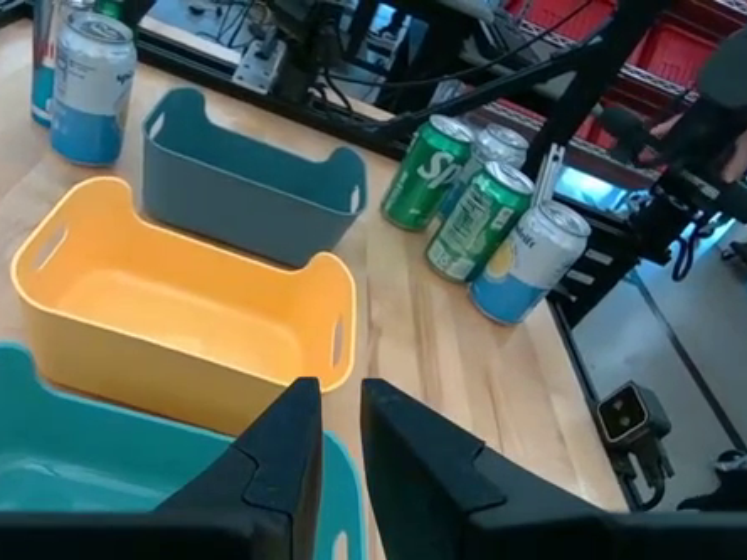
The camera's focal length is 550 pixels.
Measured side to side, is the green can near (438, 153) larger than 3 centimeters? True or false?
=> True
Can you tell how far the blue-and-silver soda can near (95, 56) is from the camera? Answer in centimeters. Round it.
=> About 45 centimeters
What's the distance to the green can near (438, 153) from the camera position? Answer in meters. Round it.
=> About 0.59 meters
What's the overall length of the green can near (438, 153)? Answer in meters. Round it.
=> About 0.13 meters
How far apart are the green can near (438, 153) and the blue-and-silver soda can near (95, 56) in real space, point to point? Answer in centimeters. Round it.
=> About 35 centimeters
